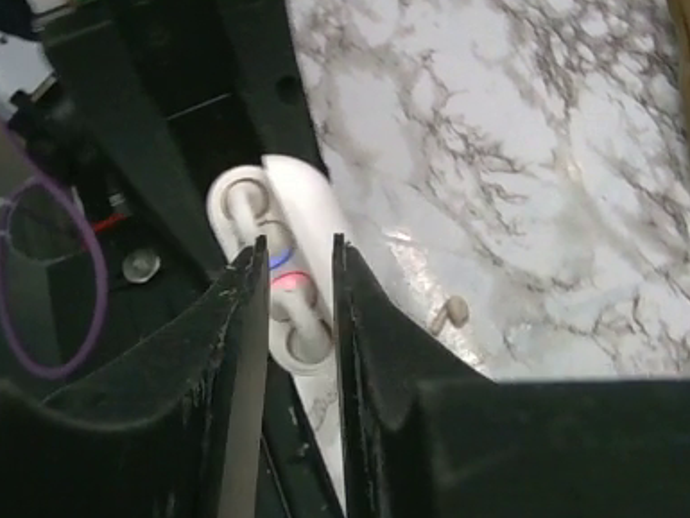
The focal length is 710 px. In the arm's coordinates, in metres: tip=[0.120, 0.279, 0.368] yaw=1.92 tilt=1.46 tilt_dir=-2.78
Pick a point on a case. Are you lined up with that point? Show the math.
Case: at (289, 271)
Where the gripper would land if it went straight down: (342, 362)
Gap right in the picture ≈ -0.013 m
Gap up in the picture ≈ 0.023 m
Picture right, in the arm's axes = (cos(yaw), sin(yaw)) = (cos(1.92), sin(1.92)) = (-0.342, 0.940)
Picture up, in the arm's axes = (-sin(yaw), cos(yaw)) = (-0.940, -0.342)
Move = gap right * picture right + gap up * picture up = -0.013 * (-0.342, 0.940) + 0.023 * (-0.940, -0.342) = (-0.017, -0.020) m
Goal = tip + move = (0.120, 0.279) + (-0.017, -0.020) = (0.103, 0.259) m
Distance to move = sqrt((-0.017)^2 + (-0.020)^2) = 0.026 m
Lined up (within 0.02 m)? 0.026 >= 0.02, so no
